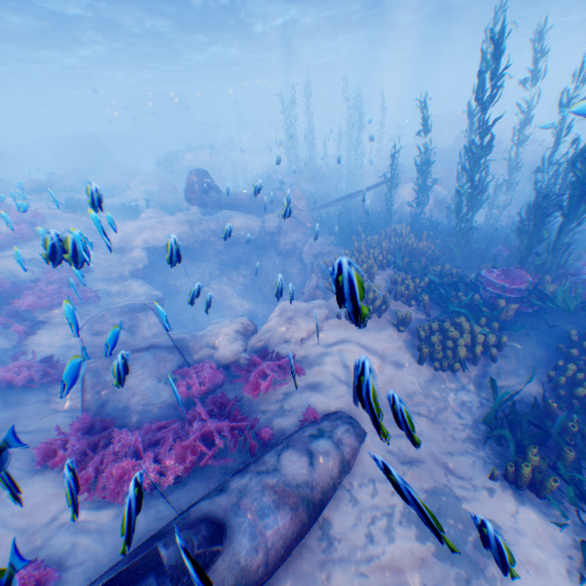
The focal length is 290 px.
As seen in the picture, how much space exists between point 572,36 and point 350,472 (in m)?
57.4

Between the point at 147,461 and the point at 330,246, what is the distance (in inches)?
447

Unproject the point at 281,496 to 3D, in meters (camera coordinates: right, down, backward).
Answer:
(-0.16, 2.93, -4.21)

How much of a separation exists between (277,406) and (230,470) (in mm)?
1507

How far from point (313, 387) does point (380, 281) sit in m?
4.58

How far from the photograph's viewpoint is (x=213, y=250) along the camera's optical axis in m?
17.3

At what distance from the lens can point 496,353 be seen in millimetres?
6512

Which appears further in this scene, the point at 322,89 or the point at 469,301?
the point at 322,89

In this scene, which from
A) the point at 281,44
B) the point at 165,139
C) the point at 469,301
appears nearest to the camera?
the point at 469,301

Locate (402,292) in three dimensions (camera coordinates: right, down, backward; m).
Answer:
(3.19, -0.01, -8.55)

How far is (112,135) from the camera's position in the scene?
153 feet

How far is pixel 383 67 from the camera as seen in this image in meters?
49.2

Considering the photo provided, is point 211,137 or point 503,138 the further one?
point 211,137

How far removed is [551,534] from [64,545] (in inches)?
270

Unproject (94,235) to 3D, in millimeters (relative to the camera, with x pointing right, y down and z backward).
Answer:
(-10788, -3114, -15945)

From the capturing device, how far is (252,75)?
48.9m

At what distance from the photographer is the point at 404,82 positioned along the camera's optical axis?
72875mm

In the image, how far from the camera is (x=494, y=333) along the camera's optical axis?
710 centimetres

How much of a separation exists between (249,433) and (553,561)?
4.59 meters

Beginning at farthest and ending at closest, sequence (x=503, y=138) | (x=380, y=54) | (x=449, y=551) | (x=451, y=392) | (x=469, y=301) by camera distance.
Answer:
(x=380, y=54) > (x=503, y=138) > (x=469, y=301) > (x=451, y=392) > (x=449, y=551)

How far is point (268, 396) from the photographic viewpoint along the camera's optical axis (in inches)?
256

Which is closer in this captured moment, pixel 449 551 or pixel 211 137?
pixel 449 551

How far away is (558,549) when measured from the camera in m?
4.03
